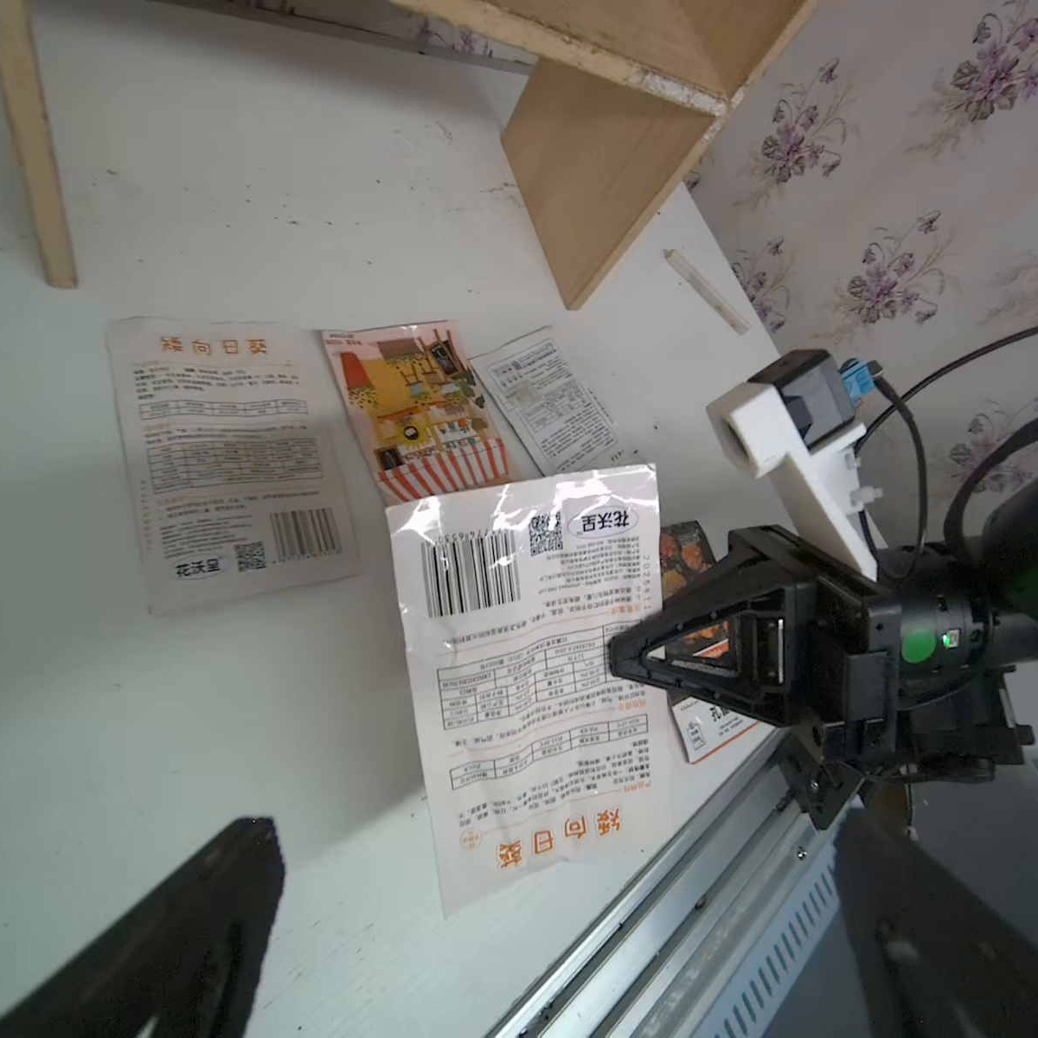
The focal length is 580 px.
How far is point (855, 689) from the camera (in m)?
0.224
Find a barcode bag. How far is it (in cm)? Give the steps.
Position in the image: (527, 564)
Edge pixels: (518, 483), (571, 858)
Size in pixels = sqrt((571 - 518)**2 + (858 - 483)**2) = 379 px
True size ~ 15.4 cm
Distance from the camera = focal length * true size / size in pixels = 580 * 15.4 / 379 = 23.6 cm
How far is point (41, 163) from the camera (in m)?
0.273
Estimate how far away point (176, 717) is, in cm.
29.6
